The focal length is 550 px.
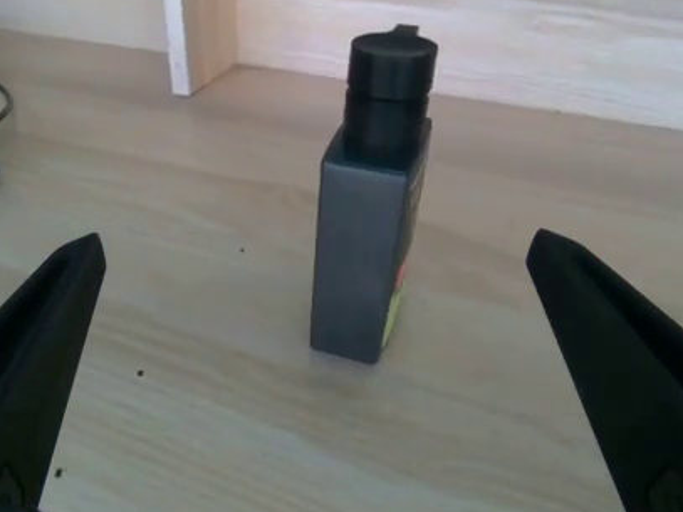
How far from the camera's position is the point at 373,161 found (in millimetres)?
189

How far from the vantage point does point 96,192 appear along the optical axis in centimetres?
34.8

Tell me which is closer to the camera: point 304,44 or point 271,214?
point 271,214

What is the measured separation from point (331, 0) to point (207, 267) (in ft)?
0.99

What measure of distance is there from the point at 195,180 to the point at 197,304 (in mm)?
123

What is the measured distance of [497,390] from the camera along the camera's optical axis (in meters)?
0.24

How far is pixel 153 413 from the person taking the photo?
0.22 m

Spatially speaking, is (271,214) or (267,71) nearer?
(271,214)

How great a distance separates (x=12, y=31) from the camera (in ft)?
2.03

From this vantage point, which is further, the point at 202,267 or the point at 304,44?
the point at 304,44

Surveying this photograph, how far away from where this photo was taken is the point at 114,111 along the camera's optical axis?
448mm

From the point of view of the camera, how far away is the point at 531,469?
0.21m

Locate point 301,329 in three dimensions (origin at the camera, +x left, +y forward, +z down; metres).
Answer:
(0.020, 0.262, 0.036)

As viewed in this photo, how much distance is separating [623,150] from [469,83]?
0.13 meters

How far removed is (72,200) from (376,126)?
246 mm

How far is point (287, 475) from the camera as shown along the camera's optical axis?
0.20 meters

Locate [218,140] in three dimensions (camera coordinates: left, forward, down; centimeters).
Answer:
(9.4, 41.3, -8.8)

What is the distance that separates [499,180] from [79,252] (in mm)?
325

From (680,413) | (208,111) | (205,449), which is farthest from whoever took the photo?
(208,111)

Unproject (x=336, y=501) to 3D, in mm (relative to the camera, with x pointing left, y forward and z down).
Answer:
(2, 196, 89)

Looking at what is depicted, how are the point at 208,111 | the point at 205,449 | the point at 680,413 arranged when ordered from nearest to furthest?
the point at 680,413, the point at 205,449, the point at 208,111

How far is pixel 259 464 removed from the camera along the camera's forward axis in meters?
0.20

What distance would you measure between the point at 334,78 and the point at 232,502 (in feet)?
1.38
